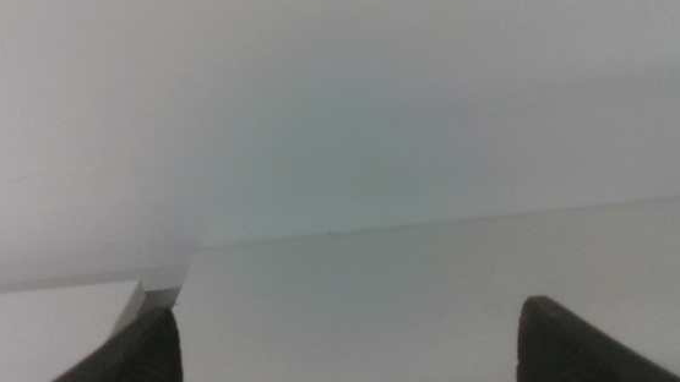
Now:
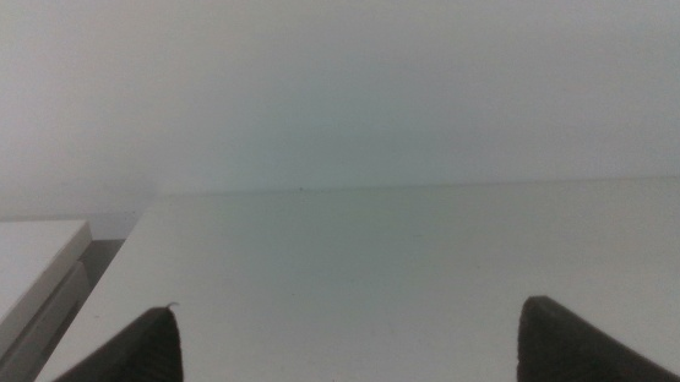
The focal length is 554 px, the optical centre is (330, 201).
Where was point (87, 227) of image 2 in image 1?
[141, 286]
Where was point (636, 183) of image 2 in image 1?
[653, 201]
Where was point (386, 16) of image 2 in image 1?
[399, 71]
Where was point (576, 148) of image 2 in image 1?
[592, 173]
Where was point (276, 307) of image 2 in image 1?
[319, 361]
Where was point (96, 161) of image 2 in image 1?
[144, 221]
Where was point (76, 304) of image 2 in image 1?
hidden
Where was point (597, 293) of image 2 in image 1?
[615, 328]
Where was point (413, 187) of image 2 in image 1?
[437, 222]
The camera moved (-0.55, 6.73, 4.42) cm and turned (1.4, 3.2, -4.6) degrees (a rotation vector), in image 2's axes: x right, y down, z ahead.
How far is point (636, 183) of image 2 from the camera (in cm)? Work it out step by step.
Match in image 1: (653, 201)
Lens distortion: small
With the camera's turn undone = (653, 201) rotated by (-1.4, -3.2, 4.6) degrees = (612, 238)
Shift in y = 238 - 183 = 55 px
Pixels from centre = 238 - 201 = 37 px
Depth = (focal length * move down - pixels from centre * move ahead) / shift = (554 * 6.73 - 37 * 4.42) / 55 = (3728.42 - 163.54) / 55 = 3564.88 / 55 = 64.8 cm
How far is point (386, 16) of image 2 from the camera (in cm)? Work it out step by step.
Match in image 1: (399, 71)
Lens distortion: small
With the camera's turn undone = (399, 71) rotated by (-1.4, -3.2, 4.6) degrees = (377, 91)
Shift in y = 91 - 16 = 75 px
Pixels from centre = 91 - 201 = -110 px
Depth = (focal length * move down - pixels from centre * move ahead) / shift = (554 * 6.73 - (-110) * 4.42) / 75 = (3728.42 - (-486.2)) / 75 = 4214.62 / 75 = 56.2 cm
